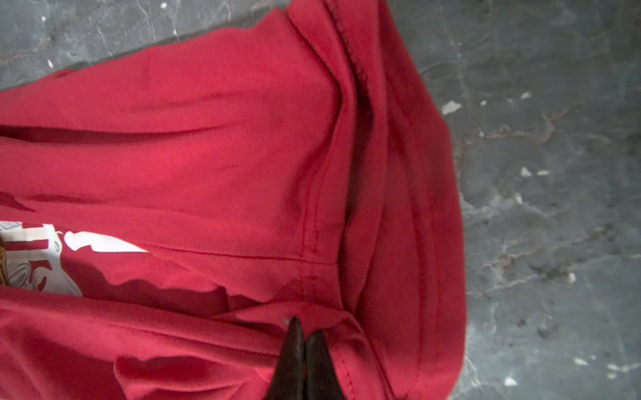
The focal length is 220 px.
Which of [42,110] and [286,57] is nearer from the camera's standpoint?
[286,57]

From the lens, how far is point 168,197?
0.372 feet

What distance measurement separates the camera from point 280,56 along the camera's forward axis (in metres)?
0.092

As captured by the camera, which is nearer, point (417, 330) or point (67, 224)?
point (417, 330)

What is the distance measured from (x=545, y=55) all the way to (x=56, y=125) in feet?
0.767

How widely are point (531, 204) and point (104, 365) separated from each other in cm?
24.1

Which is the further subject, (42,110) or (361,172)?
(42,110)

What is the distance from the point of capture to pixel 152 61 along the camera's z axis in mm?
111

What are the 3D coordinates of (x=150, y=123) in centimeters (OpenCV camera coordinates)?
(-7.9, -3.6, 11.3)

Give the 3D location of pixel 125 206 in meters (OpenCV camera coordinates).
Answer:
(-0.097, 0.003, 0.119)

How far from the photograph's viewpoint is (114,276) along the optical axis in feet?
0.434

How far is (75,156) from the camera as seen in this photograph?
119 mm

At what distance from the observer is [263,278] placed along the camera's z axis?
0.346 ft

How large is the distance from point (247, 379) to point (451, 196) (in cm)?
12.4

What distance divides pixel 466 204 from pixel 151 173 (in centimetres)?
14.8

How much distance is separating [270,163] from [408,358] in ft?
0.327

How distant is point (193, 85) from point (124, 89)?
0.136 ft

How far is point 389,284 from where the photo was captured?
0.321ft

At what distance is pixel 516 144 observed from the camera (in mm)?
88

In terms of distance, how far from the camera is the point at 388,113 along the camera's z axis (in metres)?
0.093

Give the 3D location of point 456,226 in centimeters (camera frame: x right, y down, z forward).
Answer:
(6.2, 1.0, 9.3)
